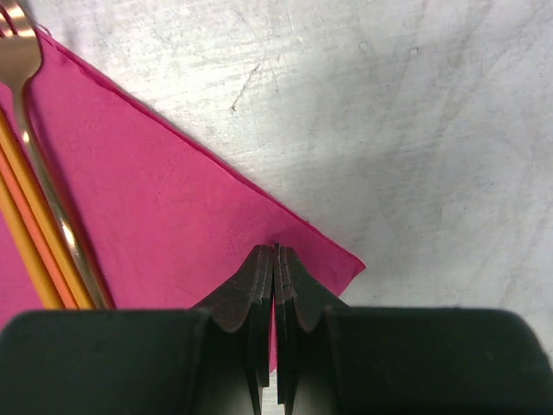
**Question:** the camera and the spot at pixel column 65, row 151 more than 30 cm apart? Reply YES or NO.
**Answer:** NO

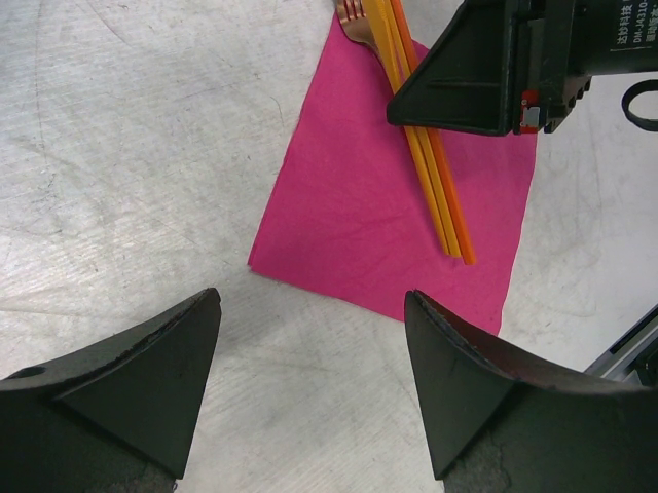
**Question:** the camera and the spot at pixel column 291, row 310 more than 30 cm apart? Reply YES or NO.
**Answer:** NO

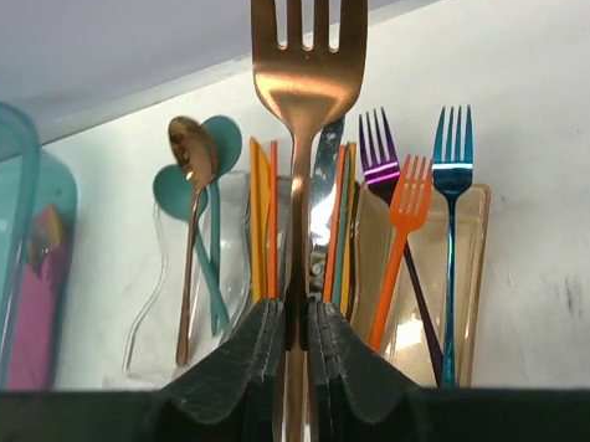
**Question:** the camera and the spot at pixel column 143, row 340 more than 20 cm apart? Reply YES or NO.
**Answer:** YES

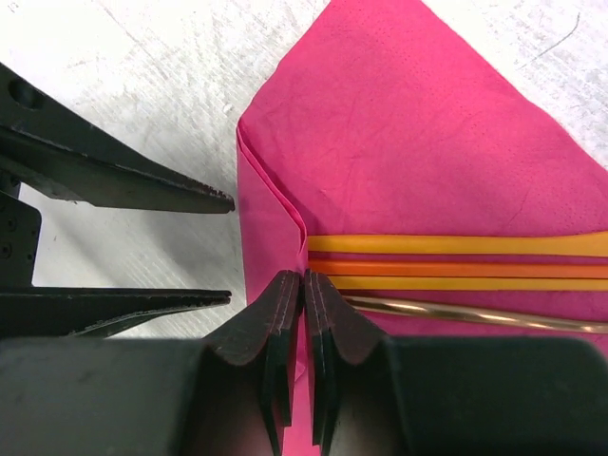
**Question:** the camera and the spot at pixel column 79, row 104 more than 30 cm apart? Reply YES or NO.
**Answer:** NO

